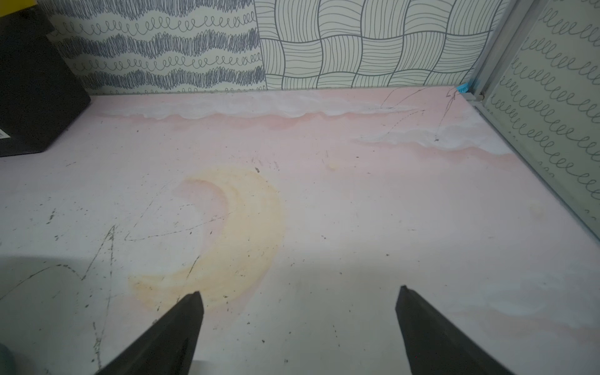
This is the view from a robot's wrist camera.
Prompt: how much behind the spot at pixel <310, 309> is the spot at pixel <93, 145>
Give it in centimetres. Leave out the unit.
Response: 14.5

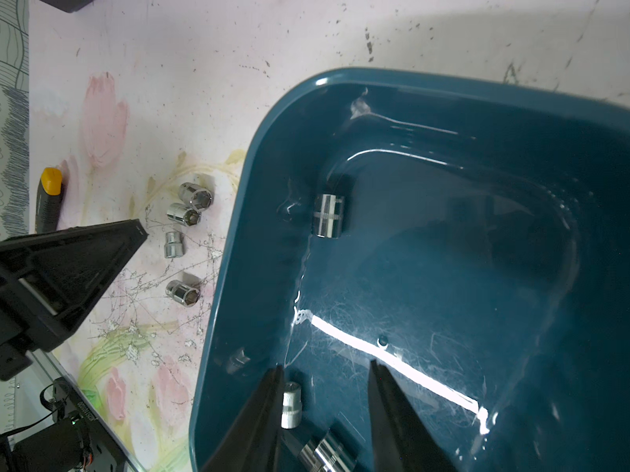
Prompt: how much behind the spot at pixel <411, 417> is the spot at pixel <411, 246>
Give it in centimetres. Leave out the unit.
Response: 8.6

